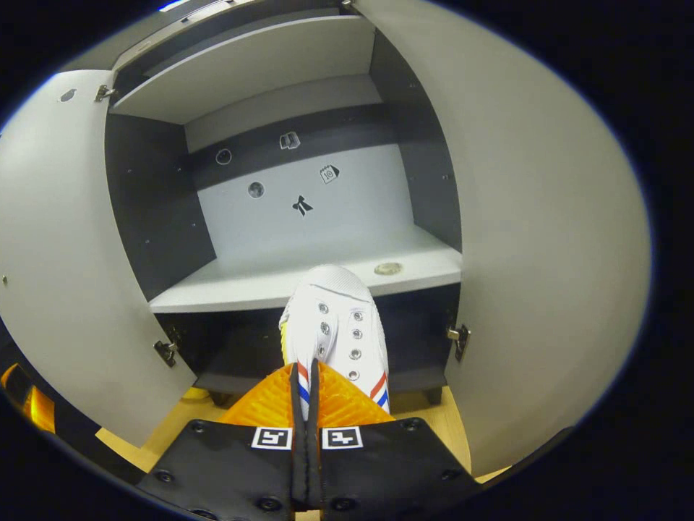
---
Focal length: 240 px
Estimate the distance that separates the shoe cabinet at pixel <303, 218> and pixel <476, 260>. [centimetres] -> 38
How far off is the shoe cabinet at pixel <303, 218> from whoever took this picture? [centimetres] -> 49
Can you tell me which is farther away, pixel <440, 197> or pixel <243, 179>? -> pixel <243, 179>
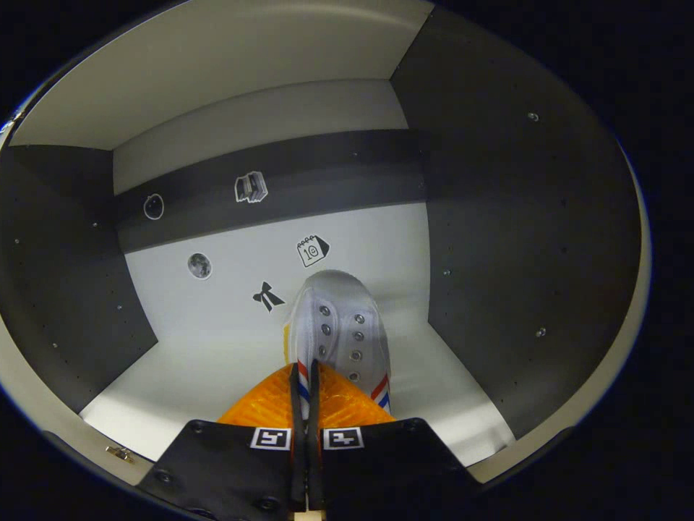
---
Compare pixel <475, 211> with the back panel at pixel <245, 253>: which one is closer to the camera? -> pixel <475, 211>
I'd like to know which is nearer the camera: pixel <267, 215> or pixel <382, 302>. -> pixel <267, 215>
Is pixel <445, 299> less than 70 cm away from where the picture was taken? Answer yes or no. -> yes
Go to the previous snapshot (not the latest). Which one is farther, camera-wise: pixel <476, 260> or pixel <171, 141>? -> pixel <171, 141>
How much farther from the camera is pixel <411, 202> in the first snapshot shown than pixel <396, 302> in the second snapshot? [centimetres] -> 15
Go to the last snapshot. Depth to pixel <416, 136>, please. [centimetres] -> 26
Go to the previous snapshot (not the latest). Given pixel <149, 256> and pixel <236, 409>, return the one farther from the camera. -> pixel <149, 256>
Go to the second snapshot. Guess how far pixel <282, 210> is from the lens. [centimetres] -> 27
